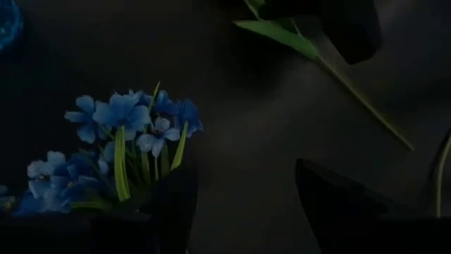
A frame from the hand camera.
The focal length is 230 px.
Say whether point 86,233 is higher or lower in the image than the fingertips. Lower
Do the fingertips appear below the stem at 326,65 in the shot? Yes
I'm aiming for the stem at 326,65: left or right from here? Right
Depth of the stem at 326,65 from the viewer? Around 11 in
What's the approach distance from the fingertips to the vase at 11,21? Around 4 in
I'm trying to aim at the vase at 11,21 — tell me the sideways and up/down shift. Left 7 in; up 3 in
